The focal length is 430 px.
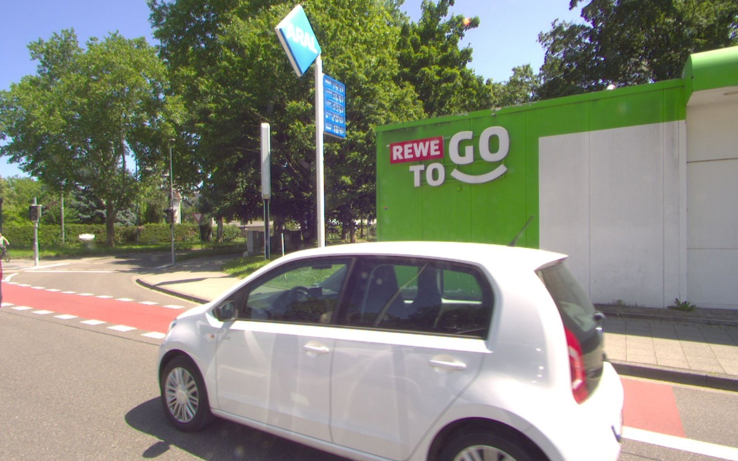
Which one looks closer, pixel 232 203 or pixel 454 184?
pixel 454 184

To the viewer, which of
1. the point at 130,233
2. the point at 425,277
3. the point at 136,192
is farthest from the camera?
the point at 130,233

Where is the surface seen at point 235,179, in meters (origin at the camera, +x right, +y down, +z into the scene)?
(-7.06, -2.57, 22.36)

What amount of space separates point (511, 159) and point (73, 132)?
38.0 metres

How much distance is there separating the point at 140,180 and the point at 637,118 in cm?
4606

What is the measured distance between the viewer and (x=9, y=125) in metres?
33.3

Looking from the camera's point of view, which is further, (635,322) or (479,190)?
(479,190)

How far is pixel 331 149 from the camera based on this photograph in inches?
656

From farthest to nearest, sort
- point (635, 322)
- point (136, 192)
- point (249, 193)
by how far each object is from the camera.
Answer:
point (136, 192)
point (249, 193)
point (635, 322)

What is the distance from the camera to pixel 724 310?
7305 mm

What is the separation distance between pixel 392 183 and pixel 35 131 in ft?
130

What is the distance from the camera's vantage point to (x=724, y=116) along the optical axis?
7.30 metres

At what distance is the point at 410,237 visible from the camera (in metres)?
9.90

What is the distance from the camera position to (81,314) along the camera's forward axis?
26.9 feet

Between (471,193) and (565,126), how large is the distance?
213cm

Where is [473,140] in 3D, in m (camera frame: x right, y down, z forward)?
(2.18, -1.82, 9.07)

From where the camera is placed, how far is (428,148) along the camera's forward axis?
9.51 meters

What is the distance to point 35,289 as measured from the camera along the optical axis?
40.1 ft

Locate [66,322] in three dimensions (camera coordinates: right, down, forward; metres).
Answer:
(-5.45, 1.60, 7.45)

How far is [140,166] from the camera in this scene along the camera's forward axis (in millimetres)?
48963

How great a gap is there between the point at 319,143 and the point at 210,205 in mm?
13820

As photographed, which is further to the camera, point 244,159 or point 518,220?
point 244,159

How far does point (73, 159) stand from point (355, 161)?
106 ft
